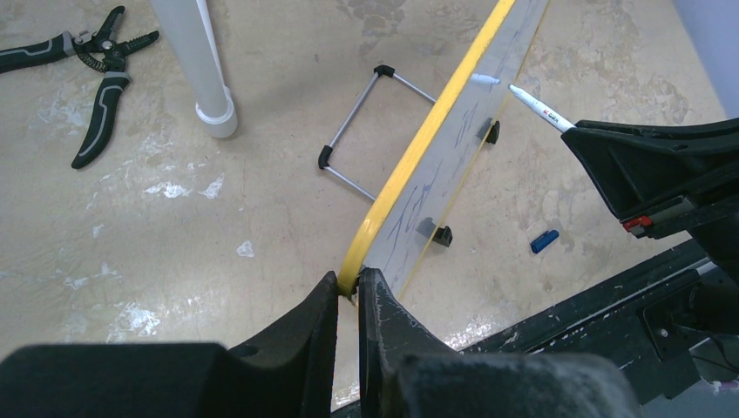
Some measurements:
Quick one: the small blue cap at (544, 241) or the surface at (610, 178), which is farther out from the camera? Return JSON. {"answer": "small blue cap at (544, 241)"}
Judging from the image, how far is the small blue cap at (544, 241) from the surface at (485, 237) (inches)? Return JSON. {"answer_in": 3.0}
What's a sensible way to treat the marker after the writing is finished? Put its cap back on so it doesn't dry out.
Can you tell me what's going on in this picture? A black gripper holds the yellow edge of a scribbled-on panel while another black gripper points a white marker at it, above a stained, worn floor with a few items on it.
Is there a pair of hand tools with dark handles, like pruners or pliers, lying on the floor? Yes, at the upper left.
